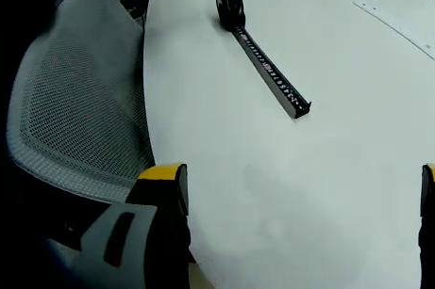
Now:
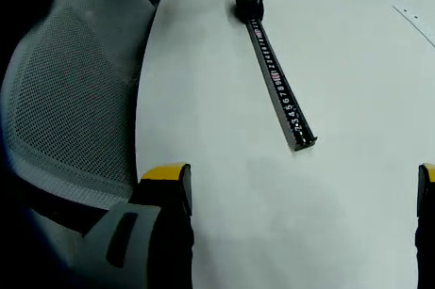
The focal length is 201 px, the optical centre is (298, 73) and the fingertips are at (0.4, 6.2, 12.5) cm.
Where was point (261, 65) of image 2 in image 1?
[253, 62]
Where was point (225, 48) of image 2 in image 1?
[216, 54]
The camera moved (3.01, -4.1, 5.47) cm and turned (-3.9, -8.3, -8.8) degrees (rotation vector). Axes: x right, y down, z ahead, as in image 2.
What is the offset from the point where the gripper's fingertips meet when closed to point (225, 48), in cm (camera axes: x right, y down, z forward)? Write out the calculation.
In image 1: (216, 54)
Lens distortion: small
Corrected for the turn = (216, 54) rotated by (3.9, 8.3, 8.8) degrees = (252, 32)
Disparity in x = 252 − 225 = 27 px
Pixels from centre = 252 − 298 = -46 px
Depth = (focal length × move right − pixels from centre × move ahead) ÷ disparity = (201 × 3.01 − (-46) × 5.47) ÷ 27 = (605.01 − (-251.62)) ÷ 27 = 856.63 ÷ 27 = 31.7 cm
Right of the camera ≈ -12.1 cm
Down from the camera ≈ -4.2 cm
From the fingertips = (right, down, depth) − fingertips = (-12.1, -4.2, 31.7) − (0.4, 6.2, 12.5) = (-12.5, -10.4, 19.2) cm
Between the fingers? no
